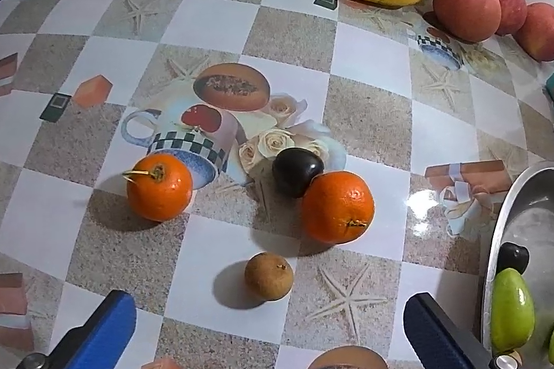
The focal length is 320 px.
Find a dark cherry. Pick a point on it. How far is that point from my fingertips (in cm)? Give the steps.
Where the fingertips would meet: pixel (266, 282), depth ~ 13.1 cm
Dark cherry: pixel (297, 172), depth ~ 17.8 cm
Forward = object depth - fingertip depth = 17.8 - 13.1 = 4.7 cm
Right of the fingertips ~ 1.7 cm
Down from the fingertips ~ -4.8 cm
Distance = sqrt(forward**2 + right**2 + down**2) = sqrt(4.7**2 + 1.7**2 + (-4.8)**2) = 6.9 cm
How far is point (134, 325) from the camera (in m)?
0.104
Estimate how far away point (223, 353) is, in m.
0.162
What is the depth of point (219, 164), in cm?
19.7
